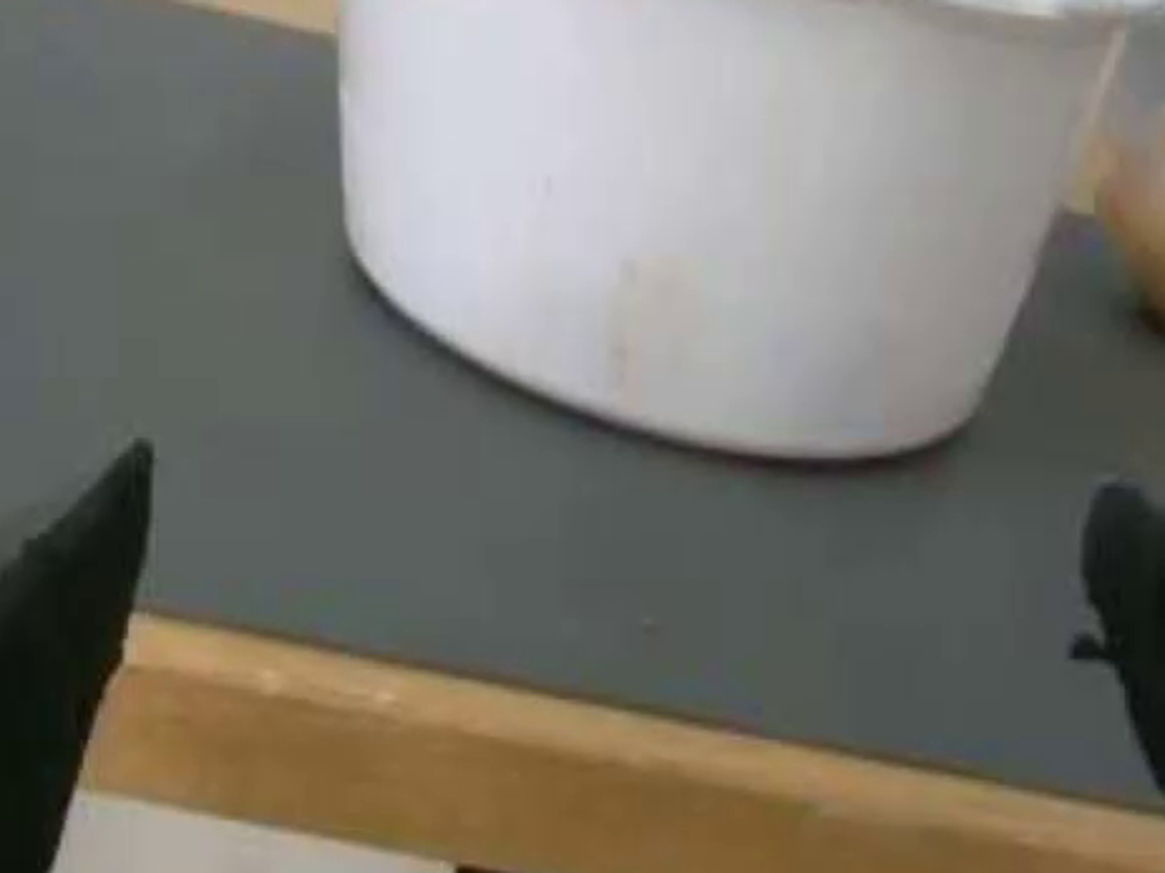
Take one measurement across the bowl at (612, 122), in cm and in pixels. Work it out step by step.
Real size ≈ 18.2 cm
Endpoints: (339, 53), (1049, 233)
Size in the image = √((1049 − 339)² + (233 − 53)²) = 732 px
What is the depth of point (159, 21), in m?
0.528
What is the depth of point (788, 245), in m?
0.274
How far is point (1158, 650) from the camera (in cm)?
11.6
